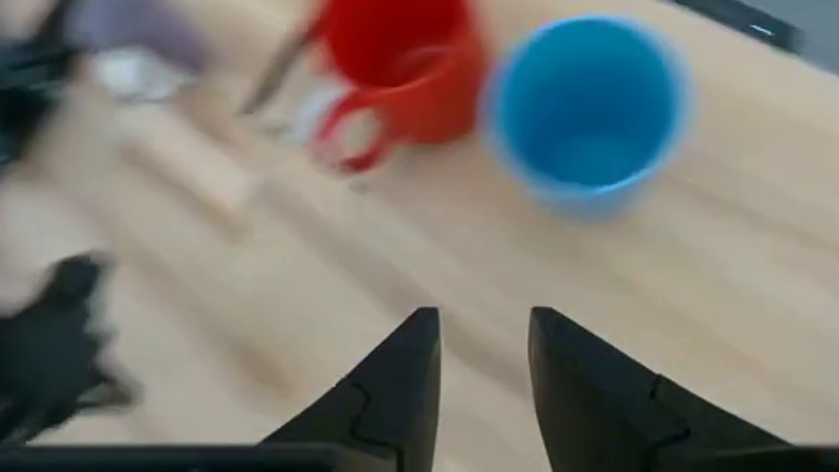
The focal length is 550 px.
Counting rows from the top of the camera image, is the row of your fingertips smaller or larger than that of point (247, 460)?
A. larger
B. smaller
B
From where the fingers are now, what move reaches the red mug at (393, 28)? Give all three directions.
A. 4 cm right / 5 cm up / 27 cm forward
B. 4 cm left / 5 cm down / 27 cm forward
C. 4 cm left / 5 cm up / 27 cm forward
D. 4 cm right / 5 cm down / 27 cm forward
C
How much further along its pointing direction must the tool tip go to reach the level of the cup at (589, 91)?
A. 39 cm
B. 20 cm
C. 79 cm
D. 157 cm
B
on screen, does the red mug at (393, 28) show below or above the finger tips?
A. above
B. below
A
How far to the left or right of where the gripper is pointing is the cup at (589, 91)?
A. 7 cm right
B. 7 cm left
A
